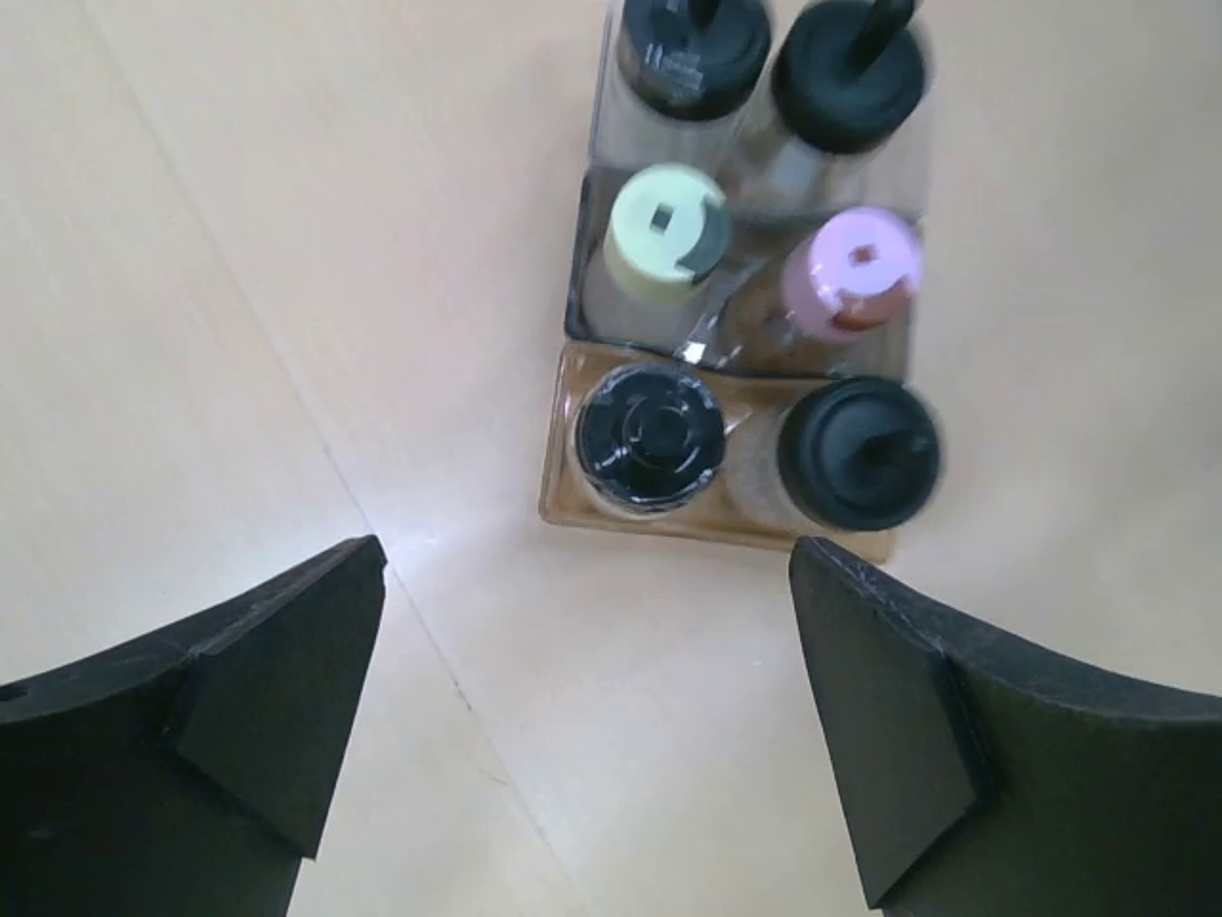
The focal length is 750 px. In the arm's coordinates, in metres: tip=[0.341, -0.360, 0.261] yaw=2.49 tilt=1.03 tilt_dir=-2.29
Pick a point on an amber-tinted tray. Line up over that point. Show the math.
Amber-tinted tray: pixel (711, 516)
Spot straight below the gripper: (554, 563)
Error right in the image ≈ 0.076 m
Error up in the image ≈ 0.023 m
Image right, in the arm's axes = (cos(yaw), sin(yaw)) = (cos(2.49), sin(2.49)) = (-0.795, 0.606)
Image up, in the arm's axes = (-sin(yaw), cos(yaw)) = (-0.606, -0.795)
Move = error right * image right + error up * image up = 0.076 * (-0.795, 0.606) + 0.023 * (-0.606, -0.795) = (-0.074, 0.028) m
Goal = tip + move = (0.341, -0.360) + (-0.074, 0.028) = (0.267, -0.332) m
Distance to move = sqrt((-0.074)^2 + 0.028^2) = 0.079 m
Already lined up (within 0.02 m)? 0.079 >= 0.02, so no
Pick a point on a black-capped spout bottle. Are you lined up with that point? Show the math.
Black-capped spout bottle: pixel (684, 62)
Spot straight below the gripper: (554, 563)
Error right in the image ≈ 0.046 m
Error up in the image ≈ 0.195 m
Image right, in the arm's axes = (cos(yaw), sin(yaw)) = (cos(2.49), sin(2.49)) = (-0.795, 0.606)
Image up, in the arm's axes = (-sin(yaw), cos(yaw)) = (-0.606, -0.795)
Move = error right * image right + error up * image up = 0.046 * (-0.795, 0.606) + 0.195 * (-0.606, -0.795) = (-0.155, -0.127) m
Goal = tip + move = (0.341, -0.360) + (-0.155, -0.127) = (0.186, -0.487) m
Distance to move = sqrt((-0.155)^2 + (-0.127)^2) = 0.200 m
Lined up (within 0.02 m)? 0.200 >= 0.02, so no
